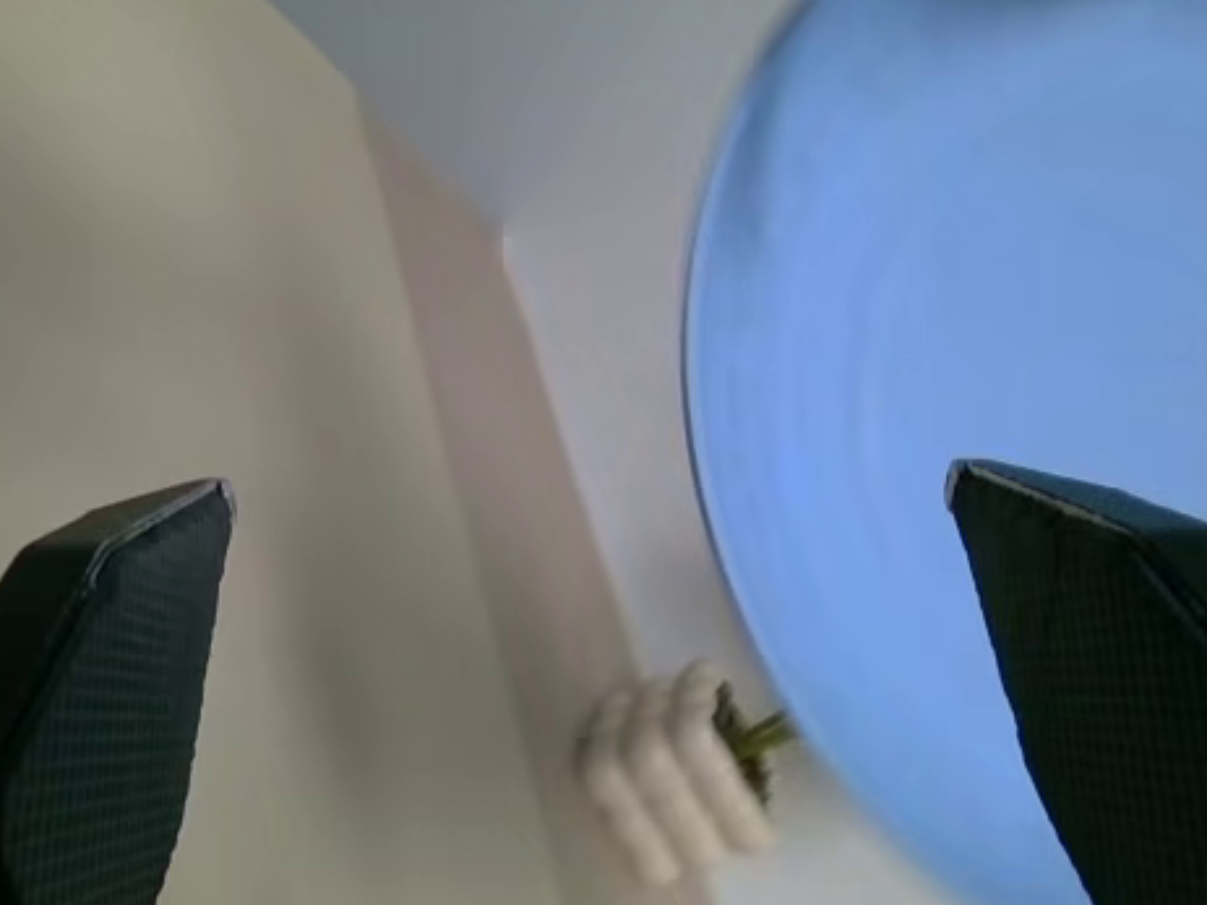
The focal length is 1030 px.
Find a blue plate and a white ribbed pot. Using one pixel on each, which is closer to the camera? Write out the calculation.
Blue plate: at (921, 342), depth ≈ 19.4 cm
White ribbed pot: at (673, 768), depth ≈ 53.5 cm
Depths: 19.4 < 53.5
Closer to the camera: blue plate
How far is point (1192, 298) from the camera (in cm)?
19.5
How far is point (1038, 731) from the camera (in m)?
0.086
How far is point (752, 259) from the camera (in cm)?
18.1
